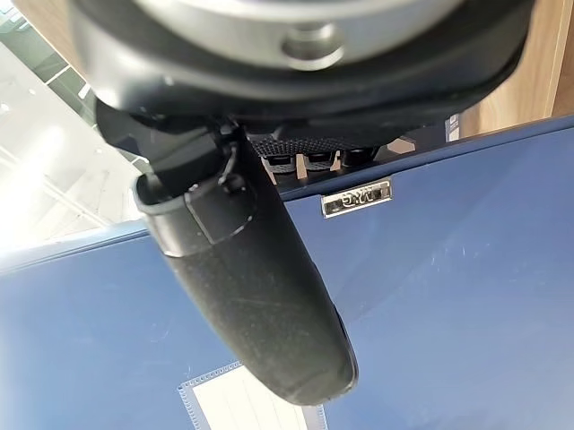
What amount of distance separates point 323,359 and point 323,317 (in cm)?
1.4

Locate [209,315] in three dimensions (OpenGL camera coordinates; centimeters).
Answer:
(-2.1, -2.6, -7.6)

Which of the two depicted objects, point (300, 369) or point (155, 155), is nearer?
point (155, 155)

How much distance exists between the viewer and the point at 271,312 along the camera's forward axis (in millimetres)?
76

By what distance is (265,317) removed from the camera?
0.077 m

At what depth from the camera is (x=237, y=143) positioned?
0.063 metres

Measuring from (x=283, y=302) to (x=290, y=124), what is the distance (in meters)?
0.047

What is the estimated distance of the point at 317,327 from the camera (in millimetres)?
82

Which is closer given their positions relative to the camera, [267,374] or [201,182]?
[201,182]

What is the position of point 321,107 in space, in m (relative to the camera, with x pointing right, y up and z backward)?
(0.007, 0.023, -0.054)

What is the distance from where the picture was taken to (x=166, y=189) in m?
0.062

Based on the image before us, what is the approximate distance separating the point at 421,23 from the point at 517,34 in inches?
0.88

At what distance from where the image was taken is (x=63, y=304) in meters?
0.123

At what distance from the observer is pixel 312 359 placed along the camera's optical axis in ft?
0.277

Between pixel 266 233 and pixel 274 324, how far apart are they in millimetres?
27

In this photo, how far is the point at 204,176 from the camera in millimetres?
60

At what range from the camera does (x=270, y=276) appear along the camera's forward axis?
0.240 feet

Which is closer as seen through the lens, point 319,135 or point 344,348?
point 319,135

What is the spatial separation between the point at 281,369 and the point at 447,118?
8.2 centimetres

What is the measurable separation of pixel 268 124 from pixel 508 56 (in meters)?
0.048

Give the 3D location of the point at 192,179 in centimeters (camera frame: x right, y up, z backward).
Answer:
(-2.1, 1.0, -6.1)
